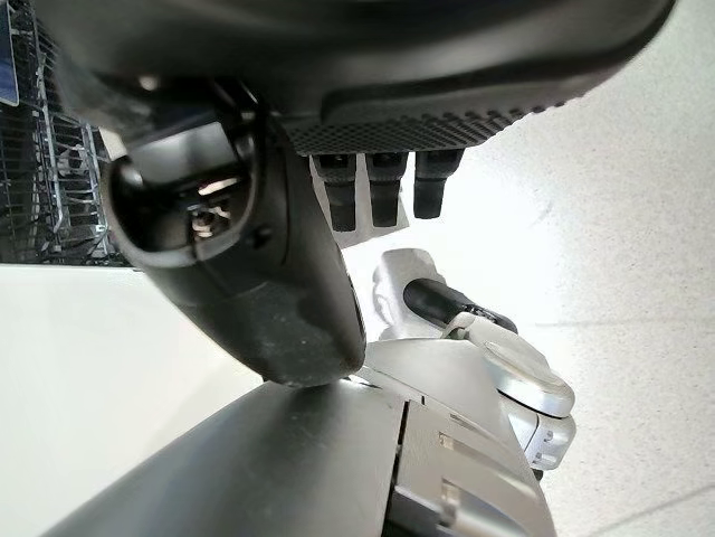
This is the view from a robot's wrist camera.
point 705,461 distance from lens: 52.9 cm.
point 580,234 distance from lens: 57.0 cm.
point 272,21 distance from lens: 4.1 cm.
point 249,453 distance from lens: 7.3 cm.
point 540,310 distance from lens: 58.1 cm.
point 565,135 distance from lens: 58.2 cm.
